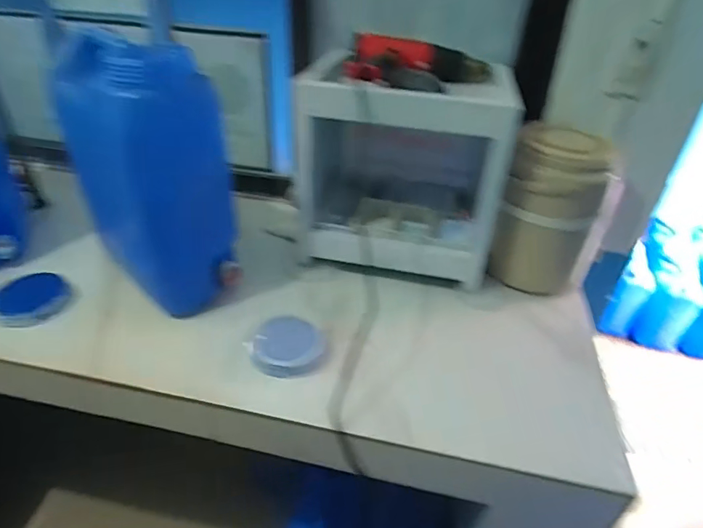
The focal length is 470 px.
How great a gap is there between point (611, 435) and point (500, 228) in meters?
0.369

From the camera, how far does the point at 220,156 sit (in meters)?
0.728

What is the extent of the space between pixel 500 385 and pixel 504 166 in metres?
0.371

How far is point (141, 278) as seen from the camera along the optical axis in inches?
31.22

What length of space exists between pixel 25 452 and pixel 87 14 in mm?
1085

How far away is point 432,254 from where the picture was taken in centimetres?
90.8

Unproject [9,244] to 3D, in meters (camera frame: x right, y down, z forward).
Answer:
(-0.645, -0.036, 0.886)

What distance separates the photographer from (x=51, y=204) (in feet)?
3.621

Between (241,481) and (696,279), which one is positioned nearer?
(241,481)

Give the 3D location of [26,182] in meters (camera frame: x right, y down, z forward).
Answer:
(-0.711, -0.177, 1.027)

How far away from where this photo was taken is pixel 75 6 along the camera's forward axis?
1.019 metres

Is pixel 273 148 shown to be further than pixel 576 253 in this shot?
Yes

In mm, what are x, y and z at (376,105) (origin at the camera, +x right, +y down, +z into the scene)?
(40, -249, 741)

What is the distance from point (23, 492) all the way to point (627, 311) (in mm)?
2600

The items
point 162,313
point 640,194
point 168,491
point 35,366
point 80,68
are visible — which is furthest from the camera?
point 168,491

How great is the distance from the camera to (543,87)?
890mm

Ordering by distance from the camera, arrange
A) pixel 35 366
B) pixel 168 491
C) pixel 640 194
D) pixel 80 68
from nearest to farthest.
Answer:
pixel 80 68 < pixel 35 366 < pixel 640 194 < pixel 168 491

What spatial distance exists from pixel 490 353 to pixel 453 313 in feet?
0.316

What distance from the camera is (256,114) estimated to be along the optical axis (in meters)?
1.067

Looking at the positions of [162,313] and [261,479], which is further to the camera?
[261,479]

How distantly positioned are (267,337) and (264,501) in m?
0.887

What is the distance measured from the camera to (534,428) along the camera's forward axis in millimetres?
738

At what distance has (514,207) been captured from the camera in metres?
0.814
